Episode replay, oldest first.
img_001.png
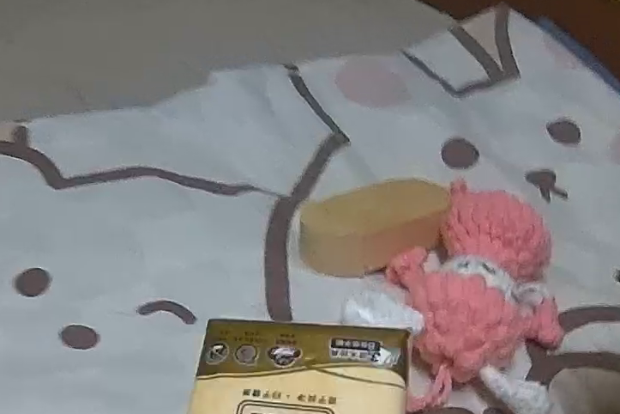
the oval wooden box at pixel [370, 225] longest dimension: 83 mm
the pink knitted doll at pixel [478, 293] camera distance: 263 mm
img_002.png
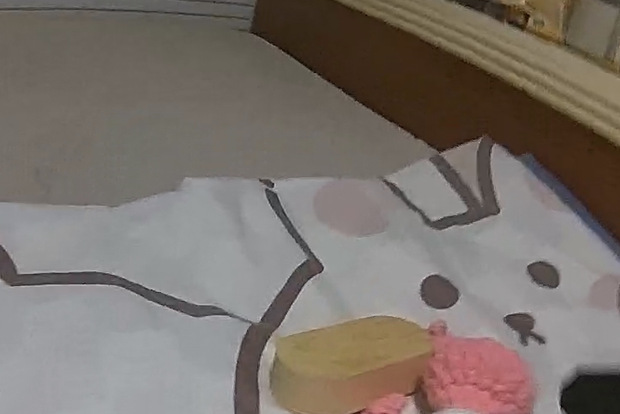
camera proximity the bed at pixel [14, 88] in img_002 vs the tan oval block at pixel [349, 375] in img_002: the tan oval block
